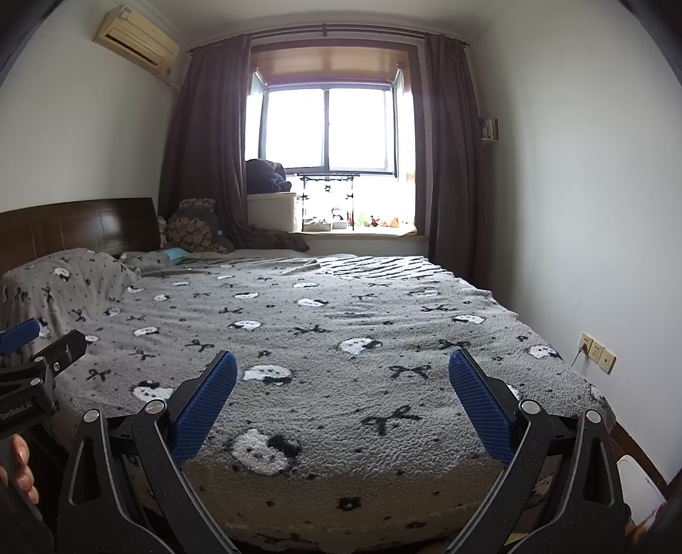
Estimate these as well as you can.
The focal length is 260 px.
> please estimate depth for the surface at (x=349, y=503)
roughly 24 cm
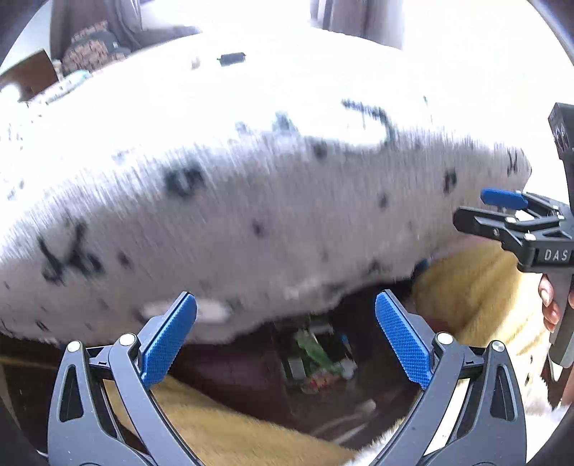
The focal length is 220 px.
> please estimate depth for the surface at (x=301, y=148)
roughly 15 cm
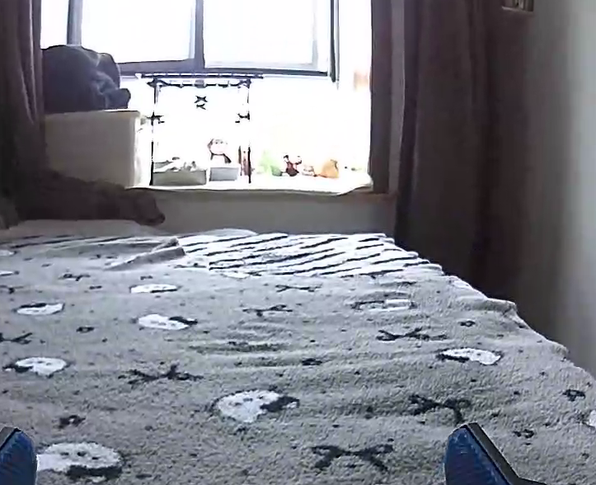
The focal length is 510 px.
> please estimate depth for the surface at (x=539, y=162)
roughly 178 cm
